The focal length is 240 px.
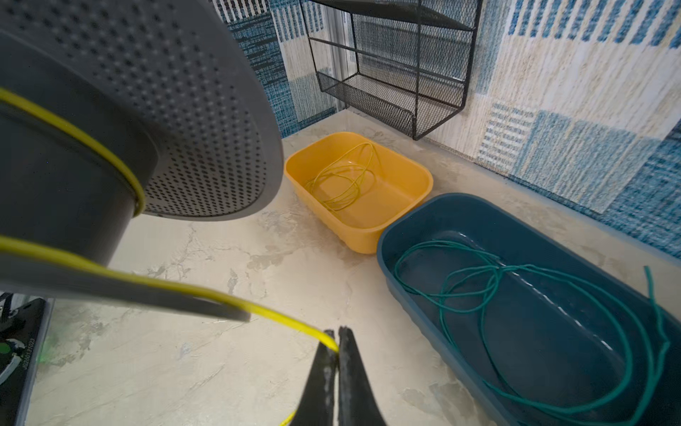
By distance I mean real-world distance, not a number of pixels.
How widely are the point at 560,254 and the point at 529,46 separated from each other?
0.281m

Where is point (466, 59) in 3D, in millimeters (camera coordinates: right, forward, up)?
(210, 388, 228)

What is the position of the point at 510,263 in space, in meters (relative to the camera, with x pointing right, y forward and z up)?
(0.215, 0.297, -0.062)

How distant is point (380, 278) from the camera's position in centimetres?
32.7

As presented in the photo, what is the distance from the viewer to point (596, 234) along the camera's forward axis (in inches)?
12.76

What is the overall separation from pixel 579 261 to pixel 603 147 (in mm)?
195

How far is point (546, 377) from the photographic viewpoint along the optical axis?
0.228 m

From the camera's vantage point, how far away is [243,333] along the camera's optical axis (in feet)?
1.002

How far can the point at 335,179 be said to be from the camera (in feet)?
1.583

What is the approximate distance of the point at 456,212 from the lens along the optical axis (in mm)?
329

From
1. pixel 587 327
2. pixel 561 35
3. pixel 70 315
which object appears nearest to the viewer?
pixel 587 327

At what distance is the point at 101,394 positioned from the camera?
0.925ft

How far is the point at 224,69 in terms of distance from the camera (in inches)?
3.08

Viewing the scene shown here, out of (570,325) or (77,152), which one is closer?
(77,152)

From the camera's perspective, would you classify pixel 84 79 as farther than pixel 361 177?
No

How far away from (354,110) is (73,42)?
27.16 inches

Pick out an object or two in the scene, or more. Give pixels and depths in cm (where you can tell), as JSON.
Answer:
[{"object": "yellow bin", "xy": [368, 240], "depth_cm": 31.5}, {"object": "teal bin", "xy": [534, 236], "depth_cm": 26.4}, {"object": "yellow cable", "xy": [206, 293]}, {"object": "teal cable", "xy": [490, 280]}]

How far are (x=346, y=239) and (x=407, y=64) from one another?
1.187 ft
